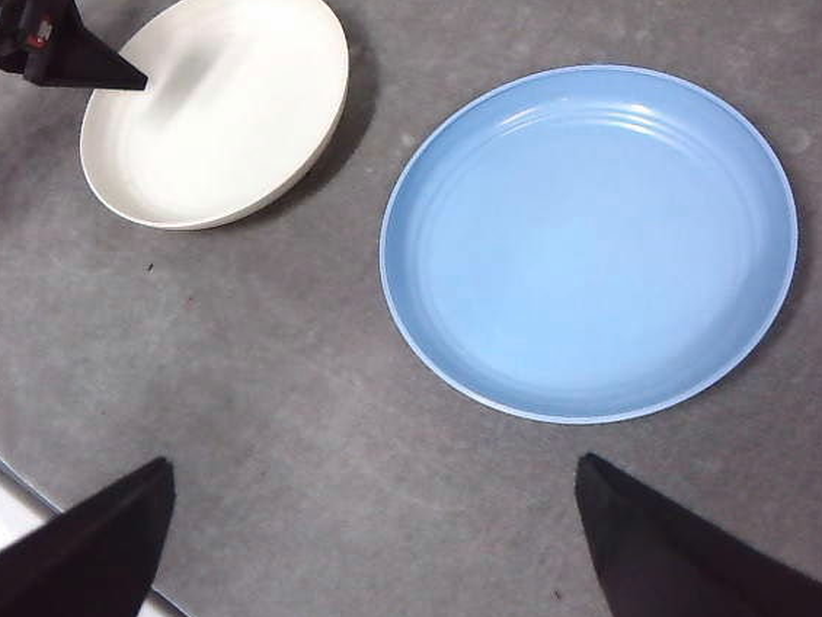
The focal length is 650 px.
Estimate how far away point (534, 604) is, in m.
0.297
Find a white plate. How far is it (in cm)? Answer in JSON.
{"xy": [236, 114], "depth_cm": 45.8}
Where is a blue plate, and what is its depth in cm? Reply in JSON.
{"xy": [588, 242], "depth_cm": 34.6}
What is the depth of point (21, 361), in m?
0.438
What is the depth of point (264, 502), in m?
0.353
